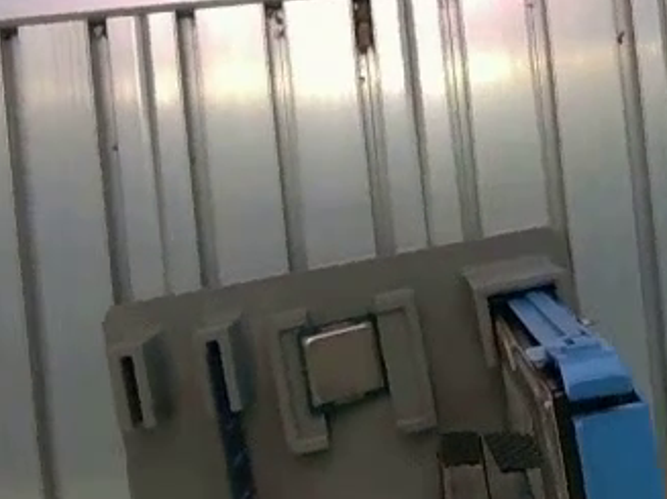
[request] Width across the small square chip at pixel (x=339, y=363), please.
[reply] 3.1 cm
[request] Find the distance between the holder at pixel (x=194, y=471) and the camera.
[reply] 35.4 cm
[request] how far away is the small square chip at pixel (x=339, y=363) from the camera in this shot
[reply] 34.8 cm
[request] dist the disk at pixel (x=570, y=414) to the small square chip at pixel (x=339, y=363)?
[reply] 15.8 cm
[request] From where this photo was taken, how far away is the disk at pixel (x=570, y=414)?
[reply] 21.1 cm
